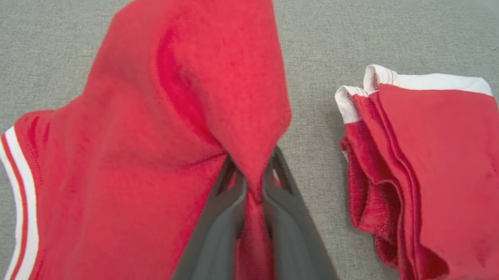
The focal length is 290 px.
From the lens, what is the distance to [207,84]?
0.090m

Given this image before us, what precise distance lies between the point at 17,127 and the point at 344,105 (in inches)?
9.12

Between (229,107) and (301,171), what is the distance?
0.515 feet

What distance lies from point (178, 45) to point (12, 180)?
0.624 ft

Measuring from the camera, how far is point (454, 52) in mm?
304

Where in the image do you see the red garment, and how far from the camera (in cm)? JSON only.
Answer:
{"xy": [132, 181], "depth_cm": 11.6}

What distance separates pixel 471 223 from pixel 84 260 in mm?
212

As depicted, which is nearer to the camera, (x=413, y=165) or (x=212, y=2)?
(x=212, y=2)

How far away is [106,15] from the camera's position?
0.273 meters

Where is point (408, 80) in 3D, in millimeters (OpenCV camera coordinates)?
(127, -47, 231)

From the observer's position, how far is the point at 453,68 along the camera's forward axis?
0.966 feet

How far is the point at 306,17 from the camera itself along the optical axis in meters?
0.300

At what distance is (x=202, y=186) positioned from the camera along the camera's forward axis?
0.107 meters

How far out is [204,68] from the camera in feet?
0.294

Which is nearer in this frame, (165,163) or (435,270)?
(165,163)

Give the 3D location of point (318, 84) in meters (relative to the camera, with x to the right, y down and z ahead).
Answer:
(0.063, -0.051, 0.266)

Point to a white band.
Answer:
(443, 82)

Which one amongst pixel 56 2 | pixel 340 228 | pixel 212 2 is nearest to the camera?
pixel 212 2

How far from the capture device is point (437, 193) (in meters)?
0.177
